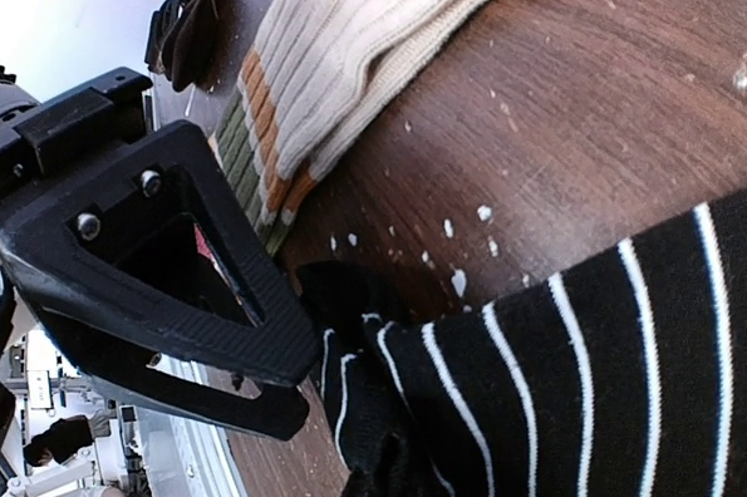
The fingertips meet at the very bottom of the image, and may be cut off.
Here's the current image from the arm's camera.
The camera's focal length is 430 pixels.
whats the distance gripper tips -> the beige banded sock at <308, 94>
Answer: My estimate: 10.9 centimeters.
